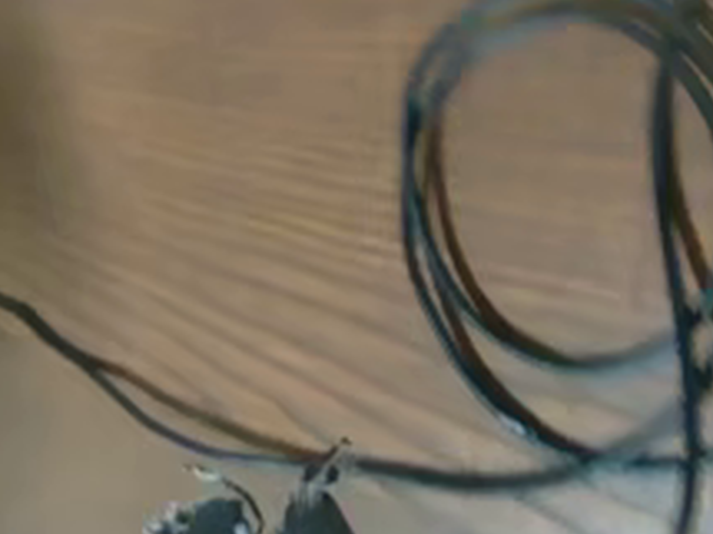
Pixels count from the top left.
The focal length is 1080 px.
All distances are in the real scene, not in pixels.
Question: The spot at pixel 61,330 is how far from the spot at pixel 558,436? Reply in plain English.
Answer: A straight line from the spot at pixel 558,436 to the spot at pixel 61,330 would be 0.27 m long.

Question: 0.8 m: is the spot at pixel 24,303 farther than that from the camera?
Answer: nope

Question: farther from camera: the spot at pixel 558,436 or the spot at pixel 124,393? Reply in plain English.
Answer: Of the spot at pixel 558,436 and the spot at pixel 124,393, the camera is farther from the spot at pixel 124,393.

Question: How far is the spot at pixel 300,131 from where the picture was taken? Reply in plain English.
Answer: The distance from the camera to the spot at pixel 300,131 comes out to 0.42 m.

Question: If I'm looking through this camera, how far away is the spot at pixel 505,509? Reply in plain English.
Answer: In this image, the depth of the spot at pixel 505,509 is roughly 0.36 m.

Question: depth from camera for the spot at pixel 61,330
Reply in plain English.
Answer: The distance between the lens and the spot at pixel 61,330 is 0.52 m.

